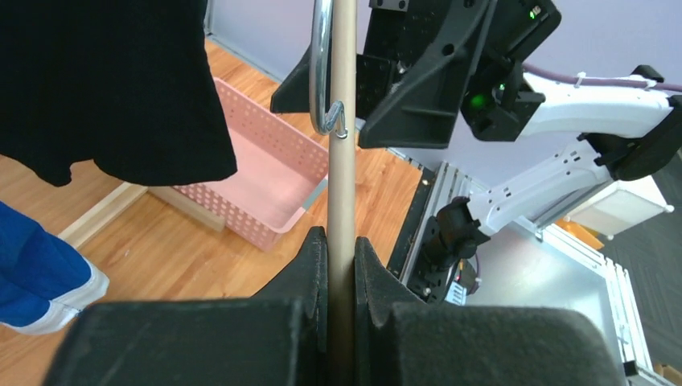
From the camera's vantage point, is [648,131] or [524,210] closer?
[648,131]

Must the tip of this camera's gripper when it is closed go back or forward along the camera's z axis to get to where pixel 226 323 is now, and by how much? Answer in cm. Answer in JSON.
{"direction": "back", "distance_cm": 11.6}

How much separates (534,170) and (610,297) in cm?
54.5

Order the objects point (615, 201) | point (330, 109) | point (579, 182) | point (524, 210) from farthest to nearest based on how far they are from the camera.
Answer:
point (615, 201) → point (524, 210) → point (579, 182) → point (330, 109)

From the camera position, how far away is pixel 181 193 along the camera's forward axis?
21.27 inches

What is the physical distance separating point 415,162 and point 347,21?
78.5 cm

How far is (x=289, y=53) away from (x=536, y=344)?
951mm

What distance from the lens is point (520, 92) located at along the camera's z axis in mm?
347

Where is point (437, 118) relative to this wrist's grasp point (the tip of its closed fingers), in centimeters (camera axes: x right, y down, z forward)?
(6.3, -7.2, 8.7)

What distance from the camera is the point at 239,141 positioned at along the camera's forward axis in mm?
679

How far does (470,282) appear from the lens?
2.250 feet

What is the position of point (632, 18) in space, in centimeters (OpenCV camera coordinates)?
(48.7, -30.3, 58.5)

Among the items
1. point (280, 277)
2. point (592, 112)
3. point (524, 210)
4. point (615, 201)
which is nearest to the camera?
point (280, 277)

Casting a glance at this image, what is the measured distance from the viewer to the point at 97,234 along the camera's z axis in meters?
0.48

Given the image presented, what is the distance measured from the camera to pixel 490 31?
0.28m

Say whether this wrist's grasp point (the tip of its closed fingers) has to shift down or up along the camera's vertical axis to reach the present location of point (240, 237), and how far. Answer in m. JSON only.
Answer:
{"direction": "down", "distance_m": 0.048}

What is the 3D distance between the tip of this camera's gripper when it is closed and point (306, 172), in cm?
54.3

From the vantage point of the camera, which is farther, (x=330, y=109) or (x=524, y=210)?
(x=524, y=210)

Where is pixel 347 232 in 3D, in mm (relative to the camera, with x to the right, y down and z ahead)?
(0, 12, 120)

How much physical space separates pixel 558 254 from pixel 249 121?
0.79 m

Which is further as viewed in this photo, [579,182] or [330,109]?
[579,182]

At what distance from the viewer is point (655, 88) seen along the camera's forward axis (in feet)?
1.28

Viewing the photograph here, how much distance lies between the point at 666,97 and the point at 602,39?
12.06 inches

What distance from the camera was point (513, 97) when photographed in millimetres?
330

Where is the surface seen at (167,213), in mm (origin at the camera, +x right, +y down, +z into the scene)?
(-279, 26, 537)

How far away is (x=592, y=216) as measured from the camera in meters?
1.78

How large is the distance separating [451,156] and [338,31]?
0.80 m
